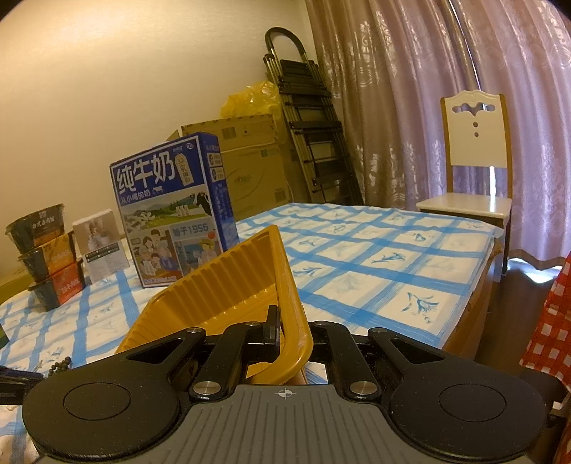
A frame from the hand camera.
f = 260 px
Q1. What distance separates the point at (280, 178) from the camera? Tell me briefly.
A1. That's 106.0cm.

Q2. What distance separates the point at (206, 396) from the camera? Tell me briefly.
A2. That's 5.4cm.

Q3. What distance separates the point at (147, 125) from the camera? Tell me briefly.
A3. That's 112.7cm.

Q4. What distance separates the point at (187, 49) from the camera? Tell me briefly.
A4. That's 115.2cm.

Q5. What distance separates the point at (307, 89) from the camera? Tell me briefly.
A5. That's 155.6cm.

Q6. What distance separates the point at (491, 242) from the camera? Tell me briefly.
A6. That's 38.9cm.

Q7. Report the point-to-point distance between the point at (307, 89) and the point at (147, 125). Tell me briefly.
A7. Straight line: 104.6cm.

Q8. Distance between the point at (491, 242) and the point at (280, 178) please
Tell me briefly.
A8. Roughly 82.7cm.

